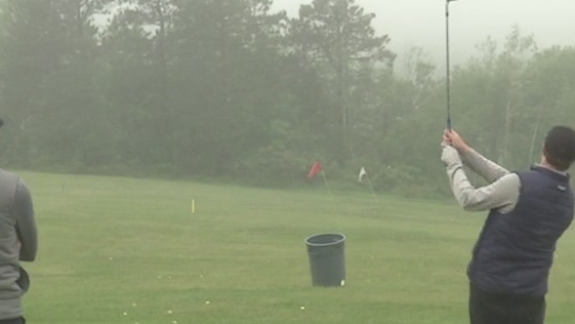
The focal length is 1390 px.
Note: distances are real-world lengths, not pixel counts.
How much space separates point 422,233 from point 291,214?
9.12 m

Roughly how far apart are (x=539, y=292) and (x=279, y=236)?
108 feet

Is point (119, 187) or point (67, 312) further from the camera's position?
point (119, 187)

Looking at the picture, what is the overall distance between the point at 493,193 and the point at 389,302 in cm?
1349

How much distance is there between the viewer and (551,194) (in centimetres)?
846

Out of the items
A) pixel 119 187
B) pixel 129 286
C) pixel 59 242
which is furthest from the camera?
pixel 119 187

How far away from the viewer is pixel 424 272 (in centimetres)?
3059

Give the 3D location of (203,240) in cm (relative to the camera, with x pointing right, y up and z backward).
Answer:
(-237, -221, -3918)

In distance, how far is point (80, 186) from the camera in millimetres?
61515

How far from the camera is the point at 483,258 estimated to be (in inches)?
341

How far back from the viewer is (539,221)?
8.48 m

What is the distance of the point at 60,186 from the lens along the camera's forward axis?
6084cm

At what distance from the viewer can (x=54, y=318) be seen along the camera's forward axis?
63.7 ft

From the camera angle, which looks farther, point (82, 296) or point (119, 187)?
point (119, 187)

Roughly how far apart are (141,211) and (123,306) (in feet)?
88.6

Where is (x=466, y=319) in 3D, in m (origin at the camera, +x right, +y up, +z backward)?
(2.49, -2.19, -19.53)

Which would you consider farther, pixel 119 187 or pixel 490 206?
pixel 119 187

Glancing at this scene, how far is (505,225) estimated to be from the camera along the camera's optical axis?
8500 mm

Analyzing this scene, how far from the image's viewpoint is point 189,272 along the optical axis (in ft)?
98.6

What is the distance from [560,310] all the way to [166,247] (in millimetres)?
16880

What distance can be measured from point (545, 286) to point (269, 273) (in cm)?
2112

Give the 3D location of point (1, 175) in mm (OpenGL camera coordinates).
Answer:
(-1368, -64, -6613)

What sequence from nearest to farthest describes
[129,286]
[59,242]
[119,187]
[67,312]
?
1. [67,312]
2. [129,286]
3. [59,242]
4. [119,187]
